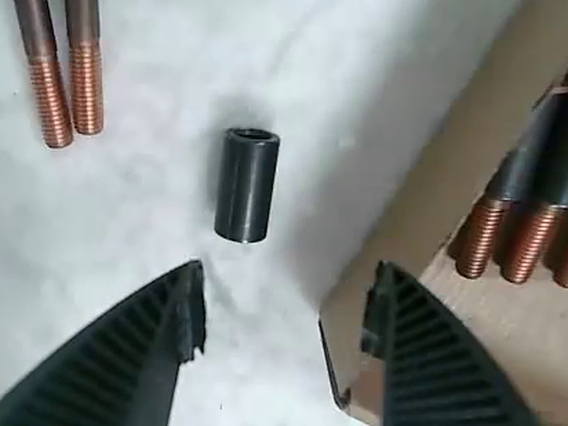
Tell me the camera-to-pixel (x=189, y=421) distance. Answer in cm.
24.1 centimetres
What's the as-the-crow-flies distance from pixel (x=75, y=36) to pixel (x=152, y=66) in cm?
2.4 centimetres
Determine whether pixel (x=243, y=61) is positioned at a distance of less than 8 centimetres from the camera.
no
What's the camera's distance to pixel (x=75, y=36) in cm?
17.2 centimetres
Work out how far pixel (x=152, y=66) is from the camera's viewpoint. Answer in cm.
18.4 centimetres
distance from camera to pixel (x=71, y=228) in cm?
20.6 centimetres
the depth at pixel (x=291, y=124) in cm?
19.4 centimetres
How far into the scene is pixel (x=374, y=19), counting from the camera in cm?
18.1 centimetres
